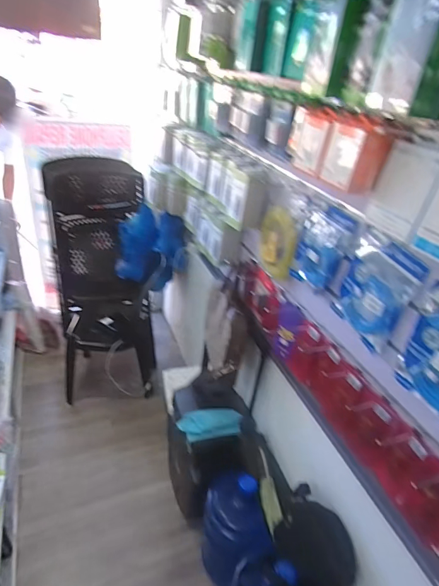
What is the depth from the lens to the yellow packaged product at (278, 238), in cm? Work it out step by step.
Edges: (280, 206), (275, 279)
Physical size across the view ≈ 21.5 cm
Size in pixels = √((280 - 275)² + (279 - 206)²) = 73 px
Focal length ≈ 380 px
Distance from the camera = focal length × physical size / size in pixels = 380 × 21.5 / 73 = 111.9 cm
